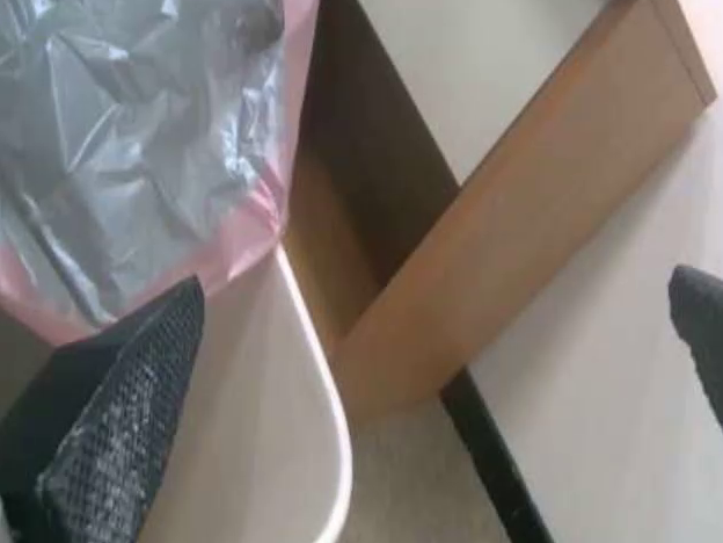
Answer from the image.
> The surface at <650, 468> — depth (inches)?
about 25.4 in
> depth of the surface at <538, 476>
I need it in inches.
about 28.7 in
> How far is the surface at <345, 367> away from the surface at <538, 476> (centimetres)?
about 36.6 cm
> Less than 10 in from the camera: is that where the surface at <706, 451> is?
no
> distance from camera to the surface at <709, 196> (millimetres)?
about 598 mm
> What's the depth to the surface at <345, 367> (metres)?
about 0.500 m
